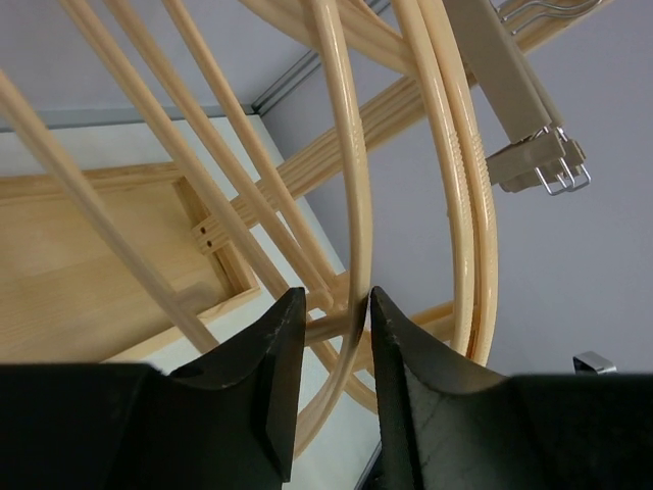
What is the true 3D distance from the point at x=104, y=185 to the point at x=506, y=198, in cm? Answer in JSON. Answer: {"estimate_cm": 67.1}
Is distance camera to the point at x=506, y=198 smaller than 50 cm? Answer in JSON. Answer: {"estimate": false}
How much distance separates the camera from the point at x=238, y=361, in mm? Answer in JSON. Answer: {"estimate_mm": 80}
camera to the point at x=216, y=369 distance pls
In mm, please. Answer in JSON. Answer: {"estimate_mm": 75}
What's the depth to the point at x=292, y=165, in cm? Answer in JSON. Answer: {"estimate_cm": 49.8}
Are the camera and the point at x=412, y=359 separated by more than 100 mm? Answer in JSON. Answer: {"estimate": false}
